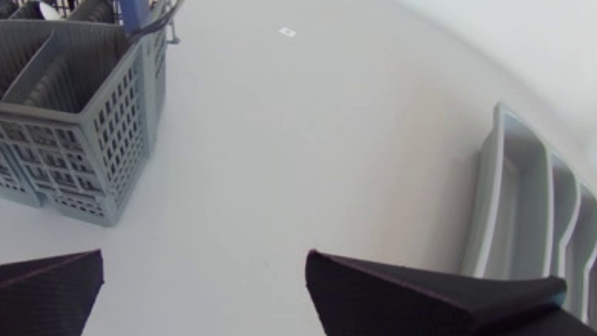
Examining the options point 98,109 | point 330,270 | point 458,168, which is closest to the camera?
point 330,270

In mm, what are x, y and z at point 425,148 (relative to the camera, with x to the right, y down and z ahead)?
(138, -21, 356)

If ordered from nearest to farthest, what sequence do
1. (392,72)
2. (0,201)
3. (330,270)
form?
(330,270) < (0,201) < (392,72)

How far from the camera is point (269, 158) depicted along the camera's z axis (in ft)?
0.95

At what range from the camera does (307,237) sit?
258mm

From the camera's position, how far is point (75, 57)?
0.605 feet

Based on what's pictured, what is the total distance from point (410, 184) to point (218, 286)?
19.8cm

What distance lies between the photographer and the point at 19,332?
1.89 inches

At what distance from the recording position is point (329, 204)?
0.921 feet

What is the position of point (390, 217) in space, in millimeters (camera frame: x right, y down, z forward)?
(80, 41, 291)

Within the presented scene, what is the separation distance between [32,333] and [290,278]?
0.19 metres

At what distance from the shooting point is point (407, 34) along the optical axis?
0.51 metres

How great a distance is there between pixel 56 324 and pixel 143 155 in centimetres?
19.2

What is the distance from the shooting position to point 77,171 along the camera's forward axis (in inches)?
6.30

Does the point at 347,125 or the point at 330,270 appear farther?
the point at 347,125

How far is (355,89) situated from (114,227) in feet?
0.93

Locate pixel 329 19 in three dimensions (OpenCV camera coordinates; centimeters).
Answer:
(5.2, -20.8, 46.4)

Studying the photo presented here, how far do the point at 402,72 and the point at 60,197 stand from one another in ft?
1.33

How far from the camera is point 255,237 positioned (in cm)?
24.6

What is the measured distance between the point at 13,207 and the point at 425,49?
0.55 meters

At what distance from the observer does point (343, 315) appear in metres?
0.10

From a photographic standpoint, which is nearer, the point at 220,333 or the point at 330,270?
the point at 330,270

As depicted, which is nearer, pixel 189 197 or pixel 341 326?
pixel 341 326
